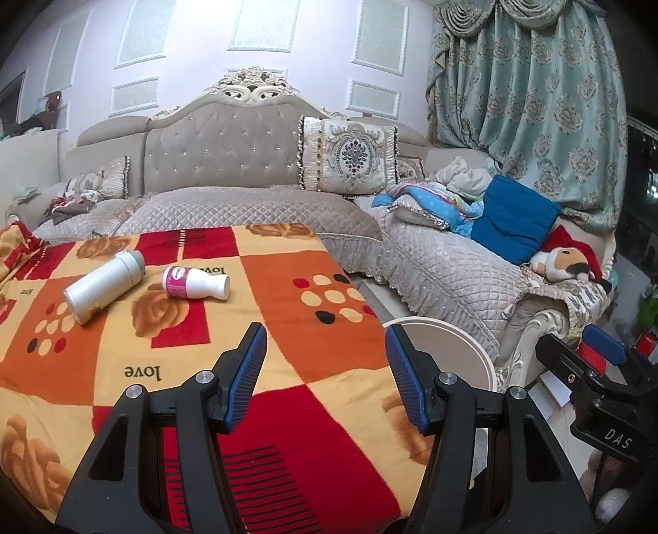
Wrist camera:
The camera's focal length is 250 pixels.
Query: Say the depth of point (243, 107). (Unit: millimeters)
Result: About 1405mm
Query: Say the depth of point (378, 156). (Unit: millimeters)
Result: About 1577mm
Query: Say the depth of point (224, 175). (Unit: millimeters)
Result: About 1469mm
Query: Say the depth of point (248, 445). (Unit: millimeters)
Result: About 189mm
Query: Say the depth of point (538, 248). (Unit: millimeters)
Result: About 858mm
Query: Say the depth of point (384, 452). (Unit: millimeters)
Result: About 195mm
